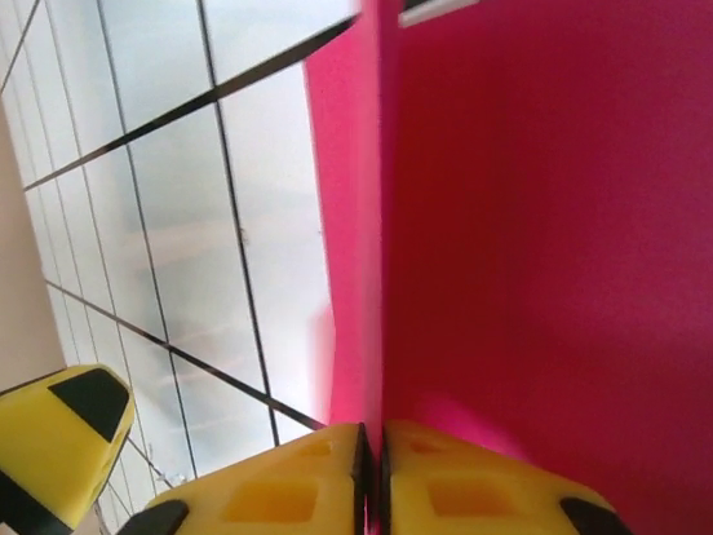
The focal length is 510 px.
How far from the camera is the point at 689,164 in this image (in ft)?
0.201

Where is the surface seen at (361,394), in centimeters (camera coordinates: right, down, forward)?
(0.1, 3.2, 12.9)

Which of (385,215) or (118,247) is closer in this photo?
(385,215)

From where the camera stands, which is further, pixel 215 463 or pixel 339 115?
pixel 215 463

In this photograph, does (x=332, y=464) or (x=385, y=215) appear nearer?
(x=332, y=464)

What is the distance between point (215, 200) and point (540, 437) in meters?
0.126

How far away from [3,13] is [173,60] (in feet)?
1.173

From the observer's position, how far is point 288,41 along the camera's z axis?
119mm

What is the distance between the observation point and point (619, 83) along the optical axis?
0.215ft

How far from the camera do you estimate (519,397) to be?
90mm

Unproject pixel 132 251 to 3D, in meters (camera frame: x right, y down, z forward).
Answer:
(-0.116, -0.008, 0.264)

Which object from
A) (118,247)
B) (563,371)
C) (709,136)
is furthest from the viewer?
(118,247)

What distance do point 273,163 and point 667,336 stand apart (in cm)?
10.1

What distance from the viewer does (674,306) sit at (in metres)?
0.066

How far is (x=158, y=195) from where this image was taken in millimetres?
214

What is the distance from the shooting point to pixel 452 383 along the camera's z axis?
3.99 inches

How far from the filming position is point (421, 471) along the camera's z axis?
7.1cm

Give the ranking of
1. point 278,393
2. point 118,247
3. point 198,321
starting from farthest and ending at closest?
point 118,247
point 198,321
point 278,393

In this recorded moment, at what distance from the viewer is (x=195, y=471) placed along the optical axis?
26.1 cm

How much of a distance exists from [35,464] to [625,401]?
19.5 cm

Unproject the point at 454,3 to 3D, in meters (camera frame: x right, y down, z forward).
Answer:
(0.016, -0.043, 0.082)

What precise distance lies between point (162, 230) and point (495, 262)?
0.561 feet
